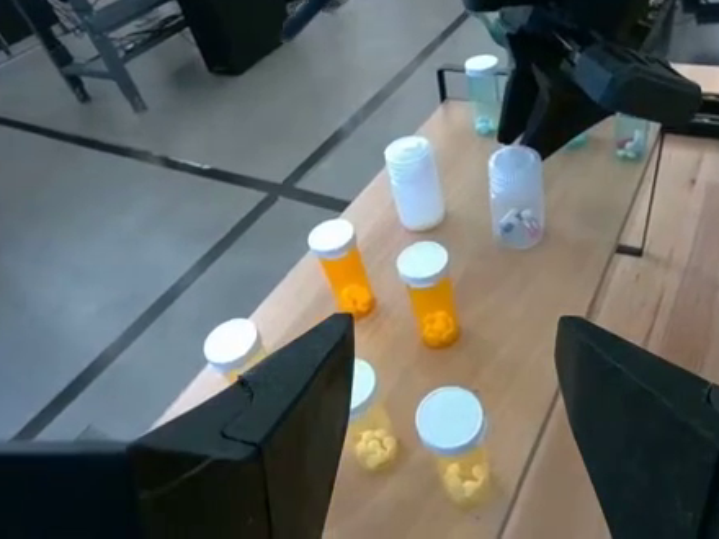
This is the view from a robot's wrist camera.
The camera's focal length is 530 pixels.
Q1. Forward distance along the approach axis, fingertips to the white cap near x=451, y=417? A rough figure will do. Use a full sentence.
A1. The axial distance from the jaws to the white cap near x=451, y=417 is 3in.

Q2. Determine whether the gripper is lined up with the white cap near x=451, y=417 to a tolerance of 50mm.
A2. no

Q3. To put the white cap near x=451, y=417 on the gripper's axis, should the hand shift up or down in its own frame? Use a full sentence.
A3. To aim directly at the white cap near x=451, y=417, the end effector must shift, in its own frame, down.

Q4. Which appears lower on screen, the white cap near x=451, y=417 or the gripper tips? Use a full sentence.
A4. The white cap near x=451, y=417 is lower in the frame.

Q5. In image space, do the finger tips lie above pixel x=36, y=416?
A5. Yes.

